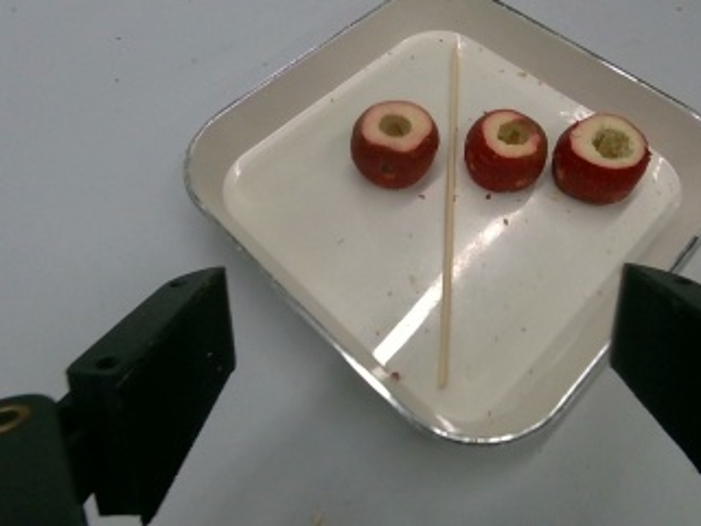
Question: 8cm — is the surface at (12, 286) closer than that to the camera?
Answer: no

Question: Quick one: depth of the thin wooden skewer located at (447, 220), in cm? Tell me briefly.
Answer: 16.8cm or so.

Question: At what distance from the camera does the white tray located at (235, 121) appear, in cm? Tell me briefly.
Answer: The depth is 18.0cm.

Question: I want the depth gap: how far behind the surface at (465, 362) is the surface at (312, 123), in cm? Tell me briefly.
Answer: I'd say 4.7cm.

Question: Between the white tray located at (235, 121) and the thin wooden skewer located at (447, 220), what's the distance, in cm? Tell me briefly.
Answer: I'd say 8.7cm.

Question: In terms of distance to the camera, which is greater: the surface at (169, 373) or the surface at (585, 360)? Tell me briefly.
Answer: The surface at (585, 360) is further away.

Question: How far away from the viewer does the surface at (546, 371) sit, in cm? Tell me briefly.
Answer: Estimated at 14.1cm.

